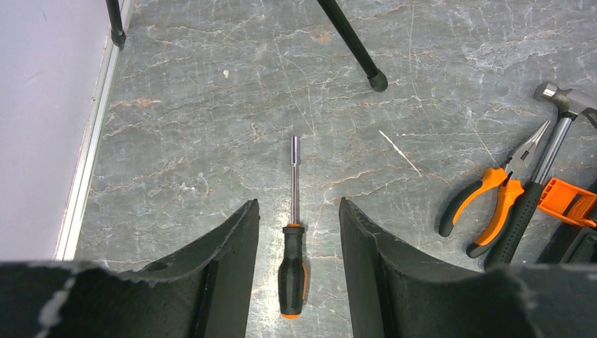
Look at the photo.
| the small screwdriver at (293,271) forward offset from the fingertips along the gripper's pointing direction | 0.041 m. |
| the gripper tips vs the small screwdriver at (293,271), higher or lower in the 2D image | Higher. |
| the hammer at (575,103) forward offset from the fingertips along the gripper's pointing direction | 0.170 m. |
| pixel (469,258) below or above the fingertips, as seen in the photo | Below. |
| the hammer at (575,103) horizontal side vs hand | Right. |
